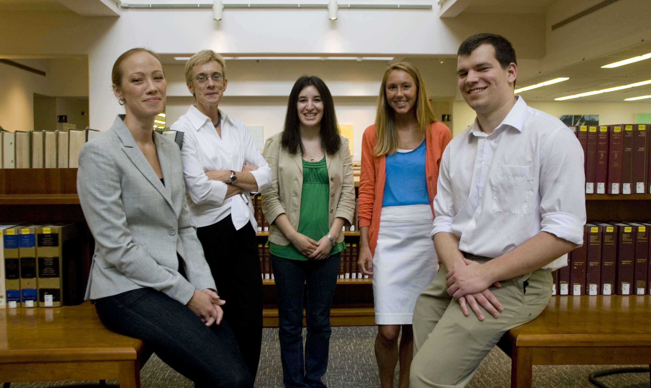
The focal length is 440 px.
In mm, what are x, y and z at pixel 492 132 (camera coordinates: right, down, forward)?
(615, -225, 1635)

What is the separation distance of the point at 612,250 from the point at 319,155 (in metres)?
1.49

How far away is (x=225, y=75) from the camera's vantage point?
207cm

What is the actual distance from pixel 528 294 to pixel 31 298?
2.04 meters

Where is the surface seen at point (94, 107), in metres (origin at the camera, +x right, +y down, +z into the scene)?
(-3.19, -1.19, 6.12)

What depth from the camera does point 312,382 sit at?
2.27 m

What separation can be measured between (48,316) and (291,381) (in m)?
1.13

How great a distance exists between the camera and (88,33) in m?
6.18

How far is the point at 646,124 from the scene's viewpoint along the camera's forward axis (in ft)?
7.16

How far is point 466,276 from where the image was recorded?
156 centimetres

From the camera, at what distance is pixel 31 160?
6.74 ft

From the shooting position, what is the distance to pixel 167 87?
899cm

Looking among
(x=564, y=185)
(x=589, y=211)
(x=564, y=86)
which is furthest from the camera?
(x=564, y=86)

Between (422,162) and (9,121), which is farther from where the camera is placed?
(9,121)

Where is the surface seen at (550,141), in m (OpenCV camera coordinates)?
(0.75, -0.18, 1.48)

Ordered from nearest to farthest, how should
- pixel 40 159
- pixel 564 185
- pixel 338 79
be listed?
pixel 564 185, pixel 40 159, pixel 338 79

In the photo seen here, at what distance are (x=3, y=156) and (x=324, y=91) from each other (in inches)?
60.3

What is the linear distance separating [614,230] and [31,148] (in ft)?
9.07

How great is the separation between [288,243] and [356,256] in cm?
155

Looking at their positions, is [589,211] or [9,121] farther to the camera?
[9,121]

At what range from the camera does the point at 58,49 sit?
20.4ft

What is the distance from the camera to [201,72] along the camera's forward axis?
1.97 meters

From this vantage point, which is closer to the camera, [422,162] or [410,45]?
[422,162]
